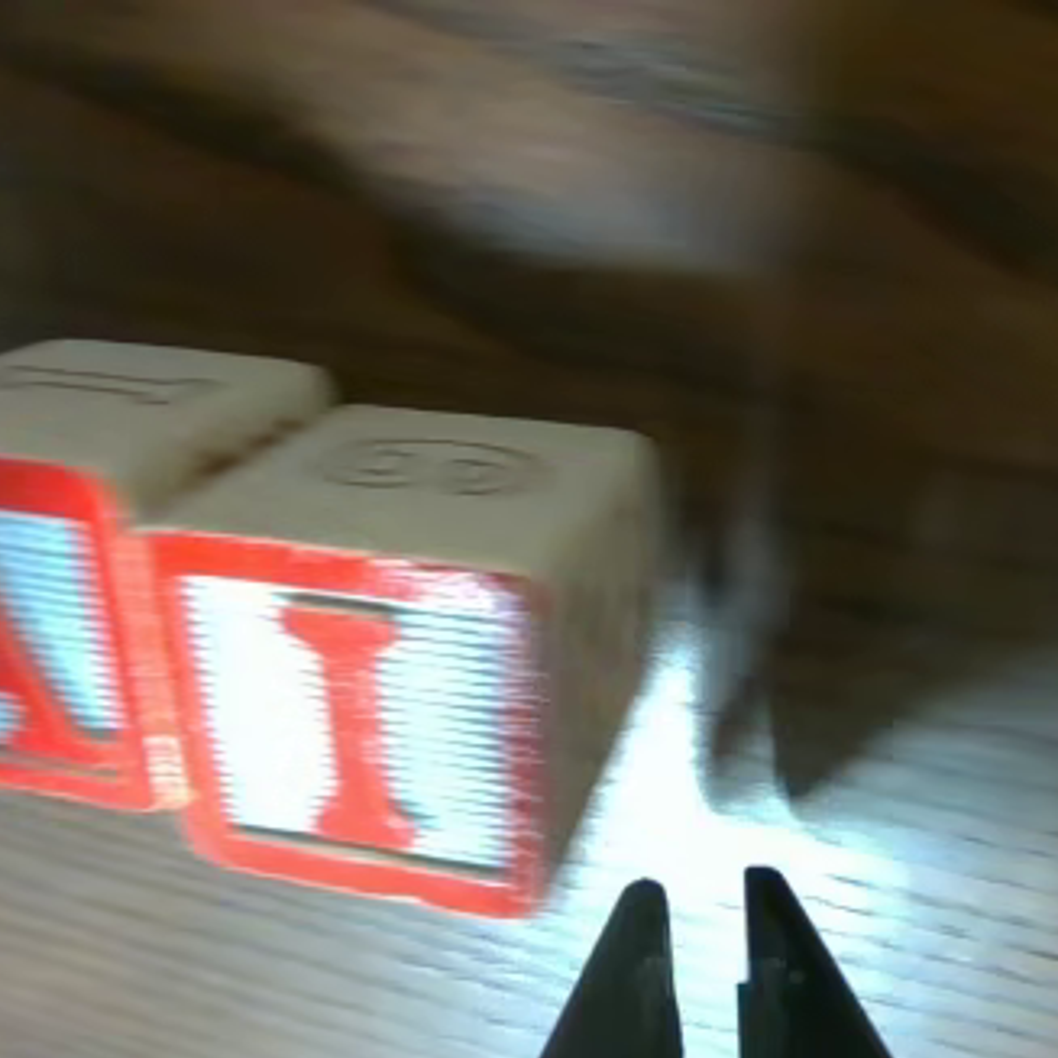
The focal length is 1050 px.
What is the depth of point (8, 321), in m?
0.101
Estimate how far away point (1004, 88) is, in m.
0.076
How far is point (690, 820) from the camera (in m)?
0.109
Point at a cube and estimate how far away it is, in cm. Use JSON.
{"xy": [409, 567], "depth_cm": 6.8}
